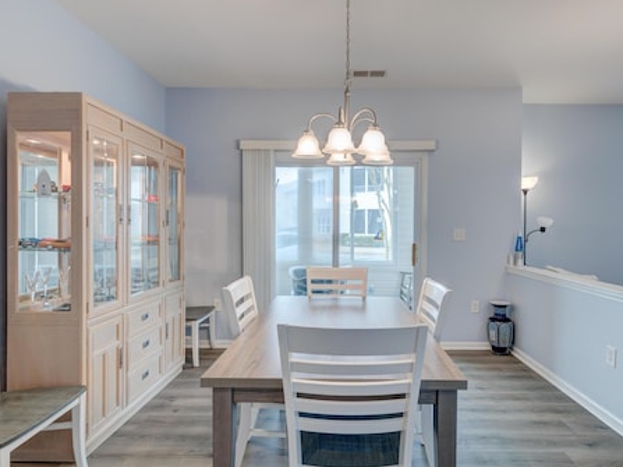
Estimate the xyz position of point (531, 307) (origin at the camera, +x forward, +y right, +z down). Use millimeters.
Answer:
(3584, 1986, 663)

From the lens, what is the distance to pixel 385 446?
4.89 feet

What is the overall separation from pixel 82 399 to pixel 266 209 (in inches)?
92.9

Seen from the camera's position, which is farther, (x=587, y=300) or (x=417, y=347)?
(x=587, y=300)

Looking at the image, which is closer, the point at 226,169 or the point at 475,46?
the point at 475,46

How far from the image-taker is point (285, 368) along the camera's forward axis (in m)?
1.30

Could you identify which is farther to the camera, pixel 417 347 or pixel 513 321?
pixel 513 321

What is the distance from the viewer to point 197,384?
3394 mm

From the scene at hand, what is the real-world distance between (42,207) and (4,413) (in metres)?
1.04

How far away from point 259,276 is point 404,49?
96.3 inches

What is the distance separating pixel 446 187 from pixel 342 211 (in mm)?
1084

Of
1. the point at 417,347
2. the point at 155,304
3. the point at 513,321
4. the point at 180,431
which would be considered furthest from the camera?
the point at 513,321

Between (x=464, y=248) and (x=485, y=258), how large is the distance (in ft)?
0.77

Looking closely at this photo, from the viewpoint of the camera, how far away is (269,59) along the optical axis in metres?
3.42

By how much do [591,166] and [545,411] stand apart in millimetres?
3064

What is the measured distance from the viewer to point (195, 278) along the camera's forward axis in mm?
4318

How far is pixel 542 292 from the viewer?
339cm

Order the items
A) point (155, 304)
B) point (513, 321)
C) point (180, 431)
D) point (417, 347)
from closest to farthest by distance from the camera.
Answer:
point (417, 347), point (180, 431), point (155, 304), point (513, 321)

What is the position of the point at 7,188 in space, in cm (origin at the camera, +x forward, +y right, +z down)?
(226, -155, -23)

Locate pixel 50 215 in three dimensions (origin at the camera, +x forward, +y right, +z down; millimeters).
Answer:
(2395, -1413, -100)

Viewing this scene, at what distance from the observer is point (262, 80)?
3.94 meters

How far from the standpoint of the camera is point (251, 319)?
7.69 ft

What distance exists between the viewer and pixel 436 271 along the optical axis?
4.11 metres
